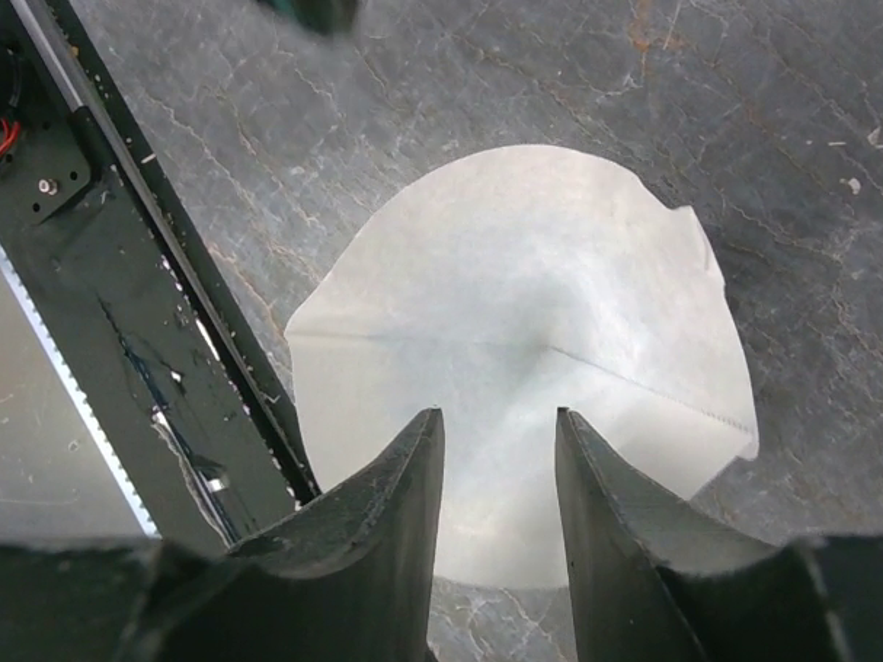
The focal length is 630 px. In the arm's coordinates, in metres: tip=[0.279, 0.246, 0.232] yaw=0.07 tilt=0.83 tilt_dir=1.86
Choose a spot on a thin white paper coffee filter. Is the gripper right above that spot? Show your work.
Thin white paper coffee filter: at (515, 301)
Spot straight below the gripper: (530, 399)
Error right in the image ≈ -0.003 m
Error up in the image ≈ 0.029 m
Image right, in the arm's axes = (cos(yaw), sin(yaw)) = (cos(0.07), sin(0.07)) = (0.998, 0.070)
Image up, in the arm's axes = (-sin(yaw), cos(yaw)) = (-0.070, 0.998)
Move = error right × image right + error up × image up = -0.003 × (0.998, 0.070) + 0.029 × (-0.070, 0.998) = (-0.005, 0.029) m
Goal = tip + move = (0.279, 0.246) + (-0.005, 0.029) = (0.274, 0.275) m
Distance to move = √((-0.005)² + 0.029²) = 0.029 m
Lined up (within 0.02 m)? 0.029 ≥ 0.02, so no
